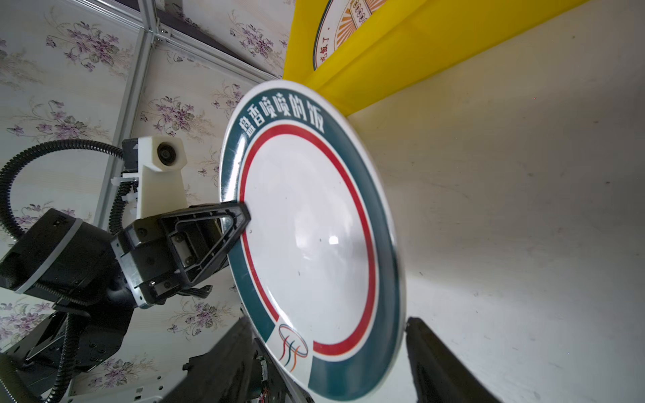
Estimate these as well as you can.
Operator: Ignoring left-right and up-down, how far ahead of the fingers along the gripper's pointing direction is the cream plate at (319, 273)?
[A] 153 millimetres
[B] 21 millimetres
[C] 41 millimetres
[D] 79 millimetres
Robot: C
